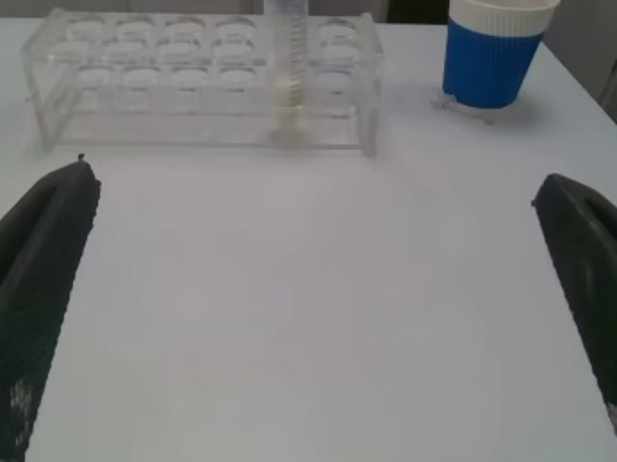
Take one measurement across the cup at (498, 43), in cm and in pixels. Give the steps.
Actual size ~ 6.3 cm
Endpoints: (448, 39), (537, 47)
Size in pixels = sqrt((537 - 448)**2 + (47 - 39)**2) = 89 px
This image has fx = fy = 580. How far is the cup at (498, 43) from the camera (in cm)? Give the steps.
Distance from the camera = focal length * actual size / size in pixels = 580 * 6.3 / 89 = 41.1 cm
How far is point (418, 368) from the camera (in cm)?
27.7
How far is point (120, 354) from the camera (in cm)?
28.2
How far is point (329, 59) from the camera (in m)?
0.39
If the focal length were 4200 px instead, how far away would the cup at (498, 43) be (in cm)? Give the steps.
Distance from the camera = focal length * actual size / size in pixels = 4200 * 6.3 / 89 = 297.3 cm
